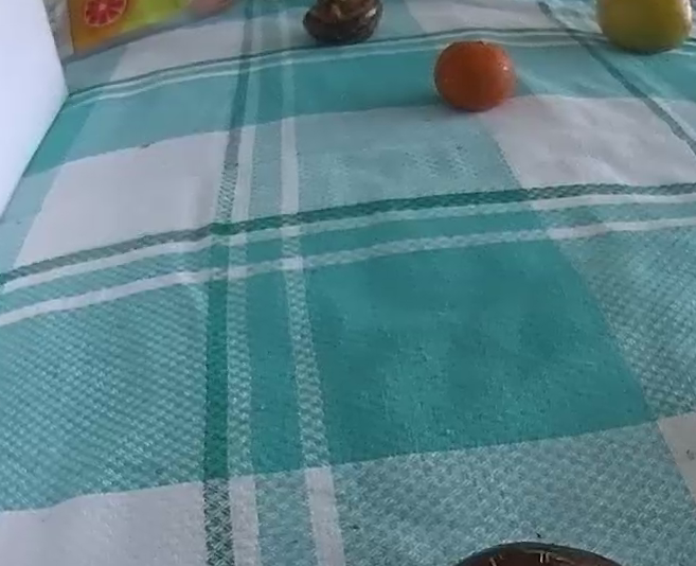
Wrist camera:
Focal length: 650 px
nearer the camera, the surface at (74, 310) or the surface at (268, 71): The surface at (74, 310).
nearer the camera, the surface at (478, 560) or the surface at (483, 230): The surface at (478, 560).
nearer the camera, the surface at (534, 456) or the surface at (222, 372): The surface at (534, 456).
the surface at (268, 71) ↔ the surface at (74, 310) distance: 18.0 centimeters.
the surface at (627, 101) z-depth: 26.9 centimeters.
